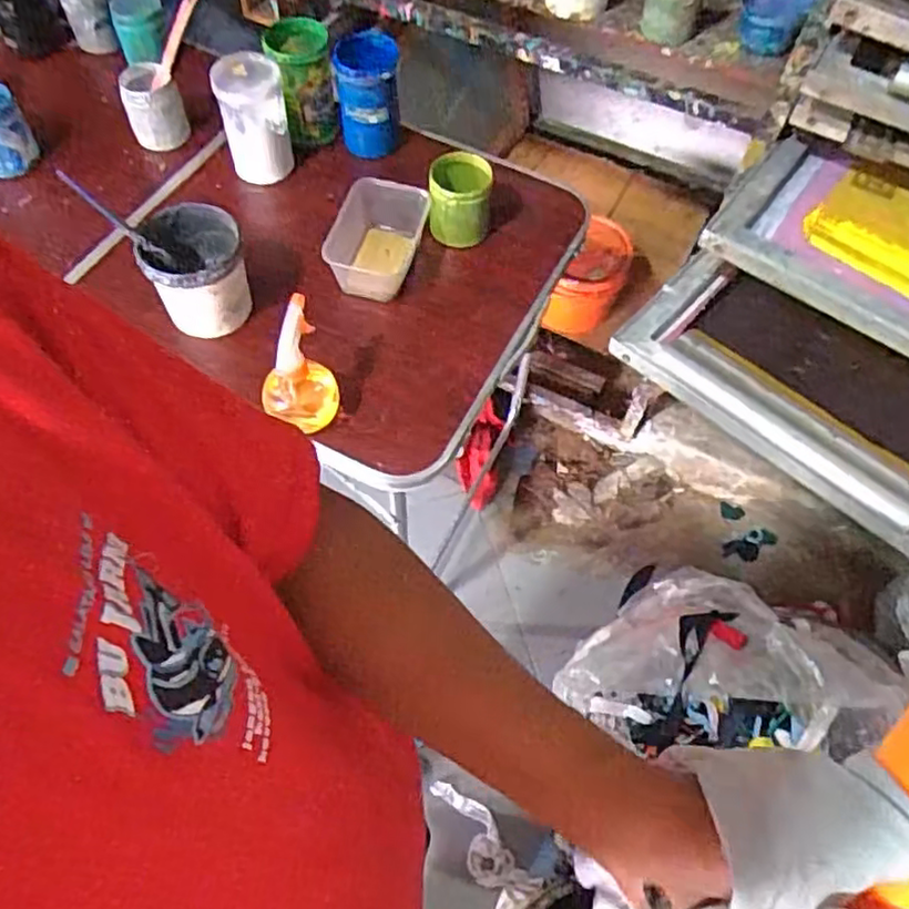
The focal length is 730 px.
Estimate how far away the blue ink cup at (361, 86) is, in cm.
113.4
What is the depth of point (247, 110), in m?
1.057
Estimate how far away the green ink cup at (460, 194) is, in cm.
107.5
